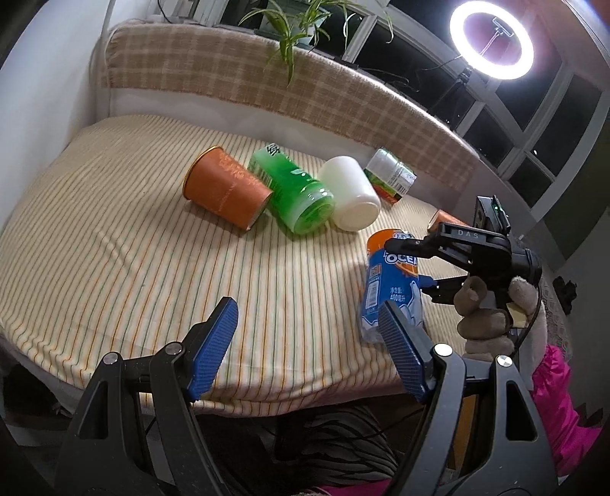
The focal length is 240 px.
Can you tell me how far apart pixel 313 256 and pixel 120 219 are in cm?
23.4

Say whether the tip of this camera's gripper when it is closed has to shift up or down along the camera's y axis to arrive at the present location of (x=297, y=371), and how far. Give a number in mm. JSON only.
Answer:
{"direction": "down", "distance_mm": 79}

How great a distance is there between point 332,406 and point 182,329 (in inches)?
12.31

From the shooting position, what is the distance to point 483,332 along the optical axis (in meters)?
0.155

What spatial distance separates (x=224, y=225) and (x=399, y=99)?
41.1 centimetres

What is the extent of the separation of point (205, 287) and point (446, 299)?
0.927 feet

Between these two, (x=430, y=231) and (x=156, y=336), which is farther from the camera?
(x=430, y=231)

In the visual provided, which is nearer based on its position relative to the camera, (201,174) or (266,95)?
(201,174)

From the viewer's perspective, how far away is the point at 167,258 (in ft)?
0.664

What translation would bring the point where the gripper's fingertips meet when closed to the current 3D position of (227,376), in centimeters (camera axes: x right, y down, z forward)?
(-6.2, 7.3, 2.8)

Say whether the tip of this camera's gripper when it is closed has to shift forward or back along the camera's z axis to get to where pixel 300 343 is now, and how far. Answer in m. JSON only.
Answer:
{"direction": "forward", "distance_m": 0.074}

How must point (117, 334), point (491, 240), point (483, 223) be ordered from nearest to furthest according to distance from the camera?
point (117, 334), point (491, 240), point (483, 223)

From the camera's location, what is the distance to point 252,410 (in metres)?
0.168

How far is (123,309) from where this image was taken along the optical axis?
0.500ft

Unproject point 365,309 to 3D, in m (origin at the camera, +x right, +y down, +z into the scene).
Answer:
(0.060, 0.067, 0.224)

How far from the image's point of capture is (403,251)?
234 mm

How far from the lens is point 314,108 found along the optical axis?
0.397m

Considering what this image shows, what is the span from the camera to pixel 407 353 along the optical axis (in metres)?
0.075

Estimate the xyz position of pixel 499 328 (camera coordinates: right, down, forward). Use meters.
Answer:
(0.172, 0.077, 0.145)

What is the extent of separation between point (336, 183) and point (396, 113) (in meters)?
0.253

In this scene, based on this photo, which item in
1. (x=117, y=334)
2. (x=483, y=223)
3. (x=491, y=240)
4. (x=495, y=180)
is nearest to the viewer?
(x=117, y=334)

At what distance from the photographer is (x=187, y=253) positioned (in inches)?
8.52

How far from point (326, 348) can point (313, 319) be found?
0.110 ft

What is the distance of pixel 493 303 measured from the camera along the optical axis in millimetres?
168

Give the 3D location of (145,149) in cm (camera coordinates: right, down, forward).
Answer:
(-24.8, -14.3, 28.3)

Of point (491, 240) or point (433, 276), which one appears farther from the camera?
point (433, 276)

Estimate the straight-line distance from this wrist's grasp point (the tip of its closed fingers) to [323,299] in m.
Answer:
0.123
